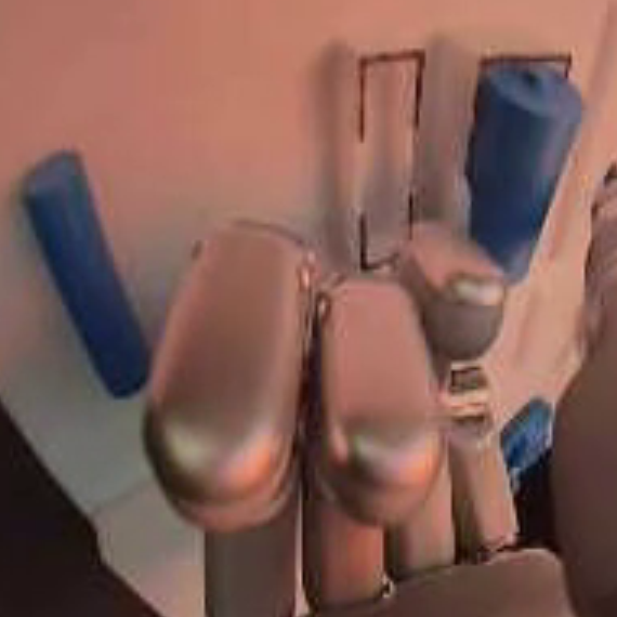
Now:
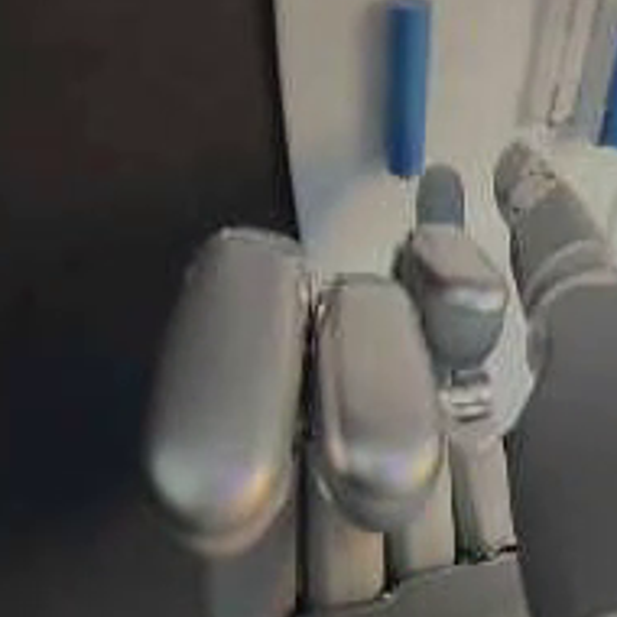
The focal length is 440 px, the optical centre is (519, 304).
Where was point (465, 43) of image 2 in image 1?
[199, 186]
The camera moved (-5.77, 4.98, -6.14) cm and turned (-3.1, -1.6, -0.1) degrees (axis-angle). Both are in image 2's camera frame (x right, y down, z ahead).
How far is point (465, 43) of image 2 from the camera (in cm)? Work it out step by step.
In image 1: (199, 186)
Lens distortion: too large to triangulate
Depth ≈ 15.4 cm
